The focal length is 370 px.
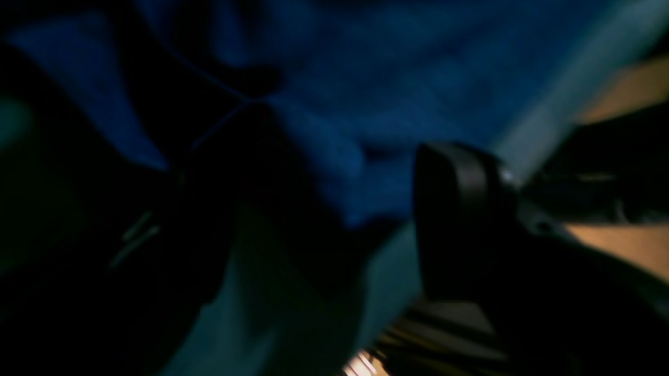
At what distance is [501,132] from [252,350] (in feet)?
0.40

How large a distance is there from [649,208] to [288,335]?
0.96 m

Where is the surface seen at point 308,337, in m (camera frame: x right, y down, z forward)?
(-0.008, 0.046, 0.112)

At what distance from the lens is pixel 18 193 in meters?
0.09

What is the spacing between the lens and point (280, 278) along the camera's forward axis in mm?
109

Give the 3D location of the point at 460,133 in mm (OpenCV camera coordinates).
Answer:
(48, -20, 139)

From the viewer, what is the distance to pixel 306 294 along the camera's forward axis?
112mm

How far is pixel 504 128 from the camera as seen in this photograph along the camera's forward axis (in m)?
0.15

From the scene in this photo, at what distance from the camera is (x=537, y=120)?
15.4 cm

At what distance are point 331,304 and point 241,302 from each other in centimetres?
2.8

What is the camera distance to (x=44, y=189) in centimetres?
9.1

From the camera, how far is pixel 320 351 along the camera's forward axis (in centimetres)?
11.4

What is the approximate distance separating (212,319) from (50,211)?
0.05 m

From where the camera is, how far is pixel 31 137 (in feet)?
0.30

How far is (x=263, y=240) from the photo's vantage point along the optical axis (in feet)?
0.34

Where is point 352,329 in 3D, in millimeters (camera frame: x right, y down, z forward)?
(6, 46, 118)

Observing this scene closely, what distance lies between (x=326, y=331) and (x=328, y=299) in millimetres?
11
